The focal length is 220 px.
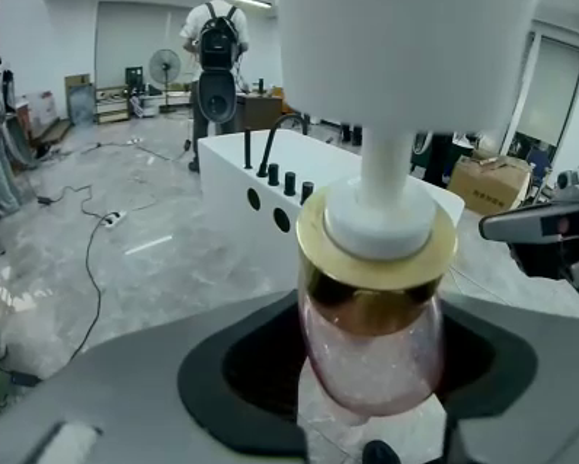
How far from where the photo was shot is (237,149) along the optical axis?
126.5cm

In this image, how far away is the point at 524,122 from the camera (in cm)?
178.6

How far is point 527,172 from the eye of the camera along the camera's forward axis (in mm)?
1248

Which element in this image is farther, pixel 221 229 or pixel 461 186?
pixel 461 186

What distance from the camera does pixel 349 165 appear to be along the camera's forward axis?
122.3cm

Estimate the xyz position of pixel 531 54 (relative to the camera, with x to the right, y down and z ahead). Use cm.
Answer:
(326.7, -239.1, 117.3)

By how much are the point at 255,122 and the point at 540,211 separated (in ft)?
7.83

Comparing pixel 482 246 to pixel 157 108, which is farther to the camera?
pixel 157 108

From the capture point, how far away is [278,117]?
7.536 feet

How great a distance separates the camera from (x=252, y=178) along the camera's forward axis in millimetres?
984

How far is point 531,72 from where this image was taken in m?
1.31

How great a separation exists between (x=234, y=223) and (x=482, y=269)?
178.4 cm

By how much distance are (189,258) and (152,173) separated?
4.421ft

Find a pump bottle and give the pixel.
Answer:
[373, 316]

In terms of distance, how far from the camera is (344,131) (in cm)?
365.4

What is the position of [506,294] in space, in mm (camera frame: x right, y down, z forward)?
(1434, 534, 1061)

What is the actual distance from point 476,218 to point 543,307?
3.812ft
